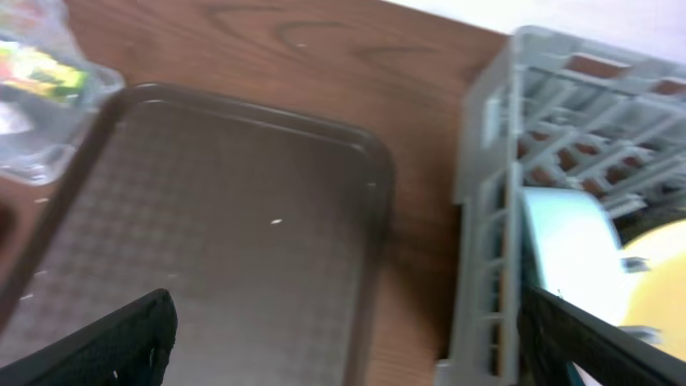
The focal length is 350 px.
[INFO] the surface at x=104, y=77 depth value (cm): 36.2
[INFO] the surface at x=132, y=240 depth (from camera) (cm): 30.9
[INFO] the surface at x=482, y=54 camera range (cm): 45.3
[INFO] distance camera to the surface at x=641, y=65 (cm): 34.3
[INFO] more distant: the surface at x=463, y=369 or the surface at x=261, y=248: surface at x=261, y=248
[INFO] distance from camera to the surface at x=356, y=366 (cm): 29.1
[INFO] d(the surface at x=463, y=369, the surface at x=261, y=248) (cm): 19.4
